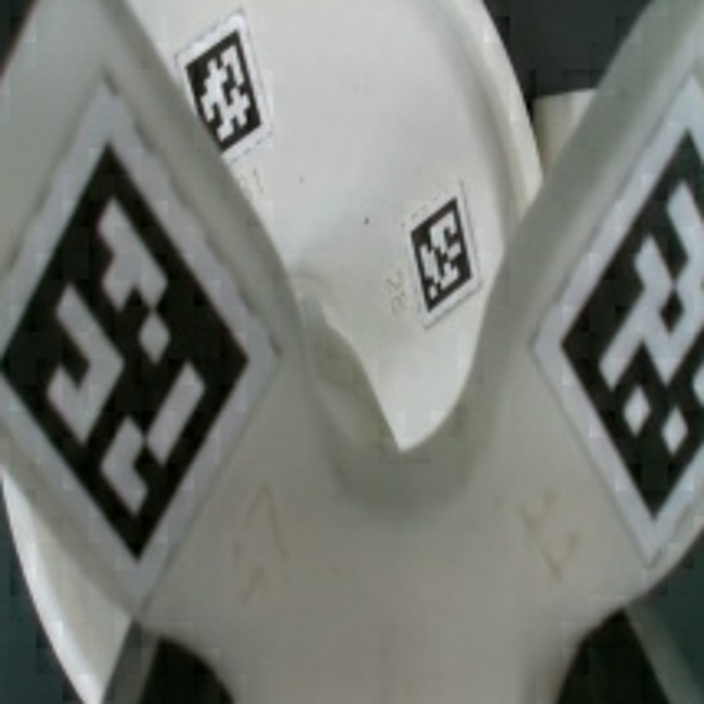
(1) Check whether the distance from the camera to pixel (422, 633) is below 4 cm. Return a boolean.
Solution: false
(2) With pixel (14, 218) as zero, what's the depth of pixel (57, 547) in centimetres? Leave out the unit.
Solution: 13.4
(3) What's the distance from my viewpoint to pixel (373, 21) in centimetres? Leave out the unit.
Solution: 18.9
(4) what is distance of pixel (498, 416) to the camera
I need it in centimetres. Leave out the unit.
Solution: 6.3
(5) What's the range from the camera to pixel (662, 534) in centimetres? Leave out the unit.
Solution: 6.7
